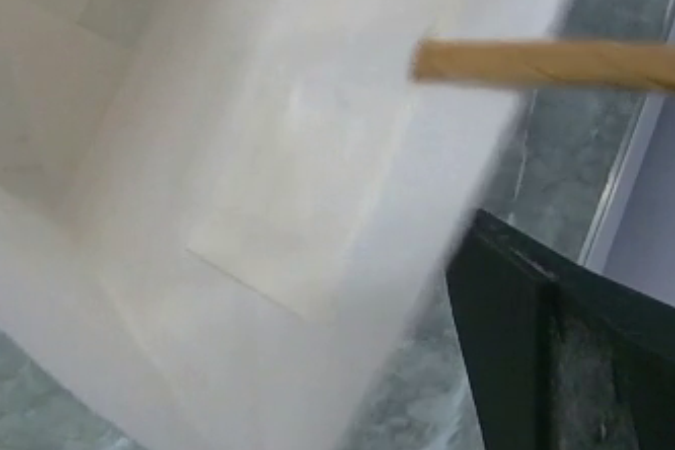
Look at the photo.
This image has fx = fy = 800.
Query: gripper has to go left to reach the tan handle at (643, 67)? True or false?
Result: False.
